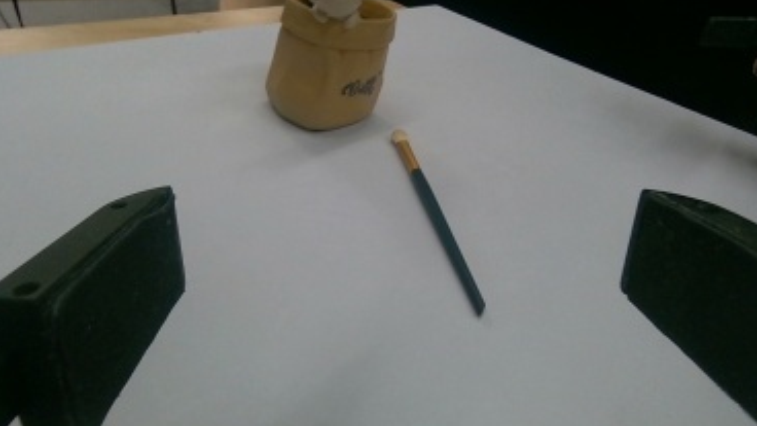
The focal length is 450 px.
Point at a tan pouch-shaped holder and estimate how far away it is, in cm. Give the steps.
Pixel: (323, 83)
Endpoints: (276, 48), (382, 73)
Span in pixels = √((382 − 276)² + (73 − 48)²) = 109 px
Actual span ≈ 7.4 cm
Distance = focal length × actual span / span in pixels = 450 × 7.4 / 109 = 30.6 cm
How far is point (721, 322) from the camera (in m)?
0.074
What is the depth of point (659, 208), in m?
0.084
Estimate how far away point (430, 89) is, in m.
0.412
